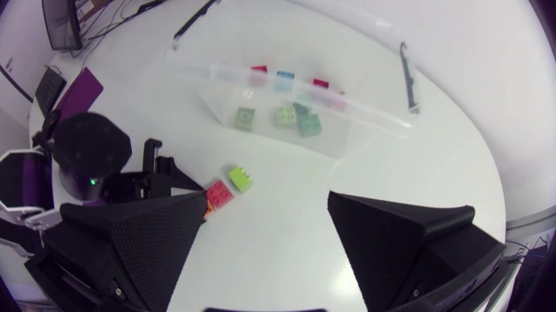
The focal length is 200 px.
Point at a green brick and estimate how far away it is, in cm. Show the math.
Location: (240, 178)
Edge pixels: (233, 169), (248, 188)
Span in the image = sqrt((248 - 233)**2 + (188 - 169)**2) = 24 px
True span ~ 3.5 cm
Depth = focal length * true span / span in the image = 200 * 3.5 / 24 = 29.2 cm
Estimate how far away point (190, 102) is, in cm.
36.0
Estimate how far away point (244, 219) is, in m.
0.28
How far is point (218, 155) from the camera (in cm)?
32.2
